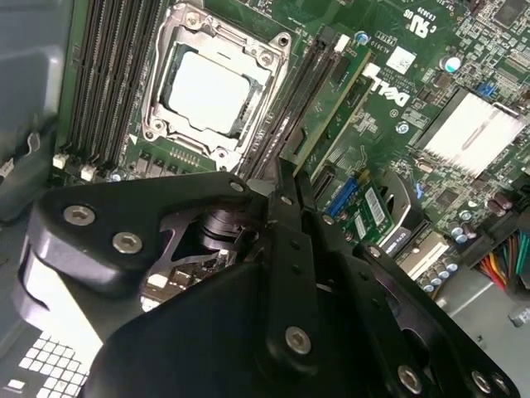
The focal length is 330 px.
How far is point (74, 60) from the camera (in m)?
0.205
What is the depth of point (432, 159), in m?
0.223
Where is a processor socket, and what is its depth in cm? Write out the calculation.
Location: (216, 79)
Endpoints: (193, 150), (230, 25)
Apparent size = √((230 − 193)² + (150 − 25)²) = 130 px
Real size ≈ 8.2 cm
Distance = focal length × real size ÷ apparent size = 330 × 8.2 ÷ 130 = 20.8 cm
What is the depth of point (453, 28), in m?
0.181
